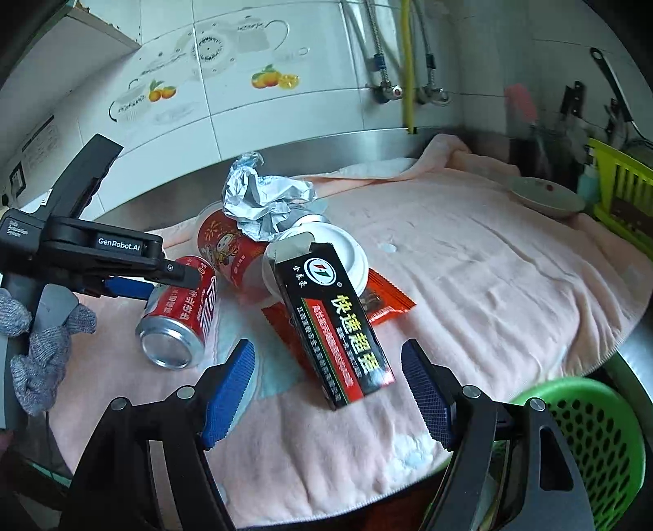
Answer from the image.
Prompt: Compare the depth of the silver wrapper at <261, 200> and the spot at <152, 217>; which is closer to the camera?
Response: the silver wrapper at <261, 200>

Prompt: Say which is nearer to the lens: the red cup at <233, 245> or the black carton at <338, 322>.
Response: the black carton

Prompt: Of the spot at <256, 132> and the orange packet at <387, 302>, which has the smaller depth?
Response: the orange packet at <387, 302>

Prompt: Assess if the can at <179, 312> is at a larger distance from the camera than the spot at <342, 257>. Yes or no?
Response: no

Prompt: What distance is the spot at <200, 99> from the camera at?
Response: 369 mm

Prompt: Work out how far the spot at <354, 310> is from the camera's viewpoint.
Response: 165 mm

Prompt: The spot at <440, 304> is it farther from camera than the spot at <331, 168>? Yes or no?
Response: no

